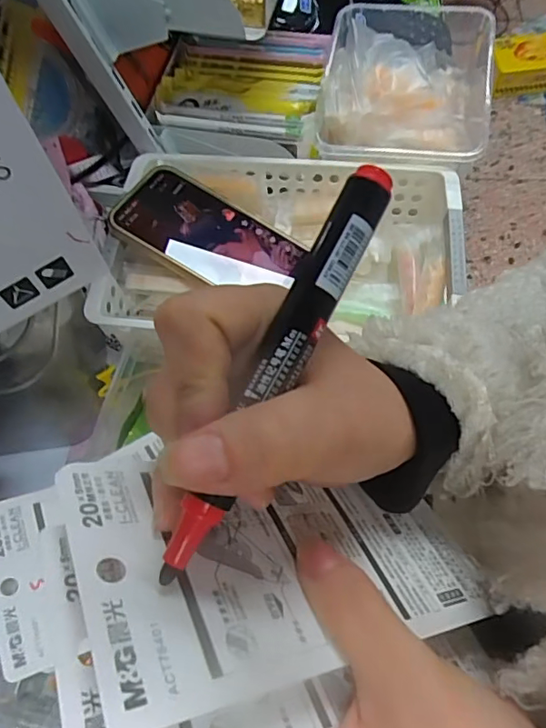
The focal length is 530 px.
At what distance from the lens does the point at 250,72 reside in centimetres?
46.9

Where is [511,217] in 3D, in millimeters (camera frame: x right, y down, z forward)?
(742, -456, 1658)

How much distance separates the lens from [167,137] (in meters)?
0.44

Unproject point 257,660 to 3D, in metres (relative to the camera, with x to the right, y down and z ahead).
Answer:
(-0.004, 0.082, 0.146)

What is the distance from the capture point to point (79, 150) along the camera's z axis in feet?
1.56

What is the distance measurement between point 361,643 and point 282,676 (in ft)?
0.08

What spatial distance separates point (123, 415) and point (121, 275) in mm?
108

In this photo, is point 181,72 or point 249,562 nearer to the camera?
point 249,562

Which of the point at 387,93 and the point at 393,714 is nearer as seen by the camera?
the point at 393,714

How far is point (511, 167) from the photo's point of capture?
5.731ft

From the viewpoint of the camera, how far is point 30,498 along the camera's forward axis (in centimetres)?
28.0

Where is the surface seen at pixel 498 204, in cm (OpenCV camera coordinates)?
(71.3, -50.6, 168.3)

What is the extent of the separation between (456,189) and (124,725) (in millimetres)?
408

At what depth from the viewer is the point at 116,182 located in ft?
1.64

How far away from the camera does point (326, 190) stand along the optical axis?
1.461 ft

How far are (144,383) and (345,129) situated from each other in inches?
10.44

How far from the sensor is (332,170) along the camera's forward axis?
1.427 feet

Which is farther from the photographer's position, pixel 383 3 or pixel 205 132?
pixel 383 3

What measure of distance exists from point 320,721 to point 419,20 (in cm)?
59.8

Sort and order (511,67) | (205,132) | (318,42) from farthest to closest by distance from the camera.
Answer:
(511,67), (318,42), (205,132)

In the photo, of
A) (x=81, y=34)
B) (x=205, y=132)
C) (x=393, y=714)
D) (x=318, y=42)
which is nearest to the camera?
(x=393, y=714)

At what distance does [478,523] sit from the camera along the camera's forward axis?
0.760 ft

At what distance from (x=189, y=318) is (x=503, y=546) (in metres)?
0.16
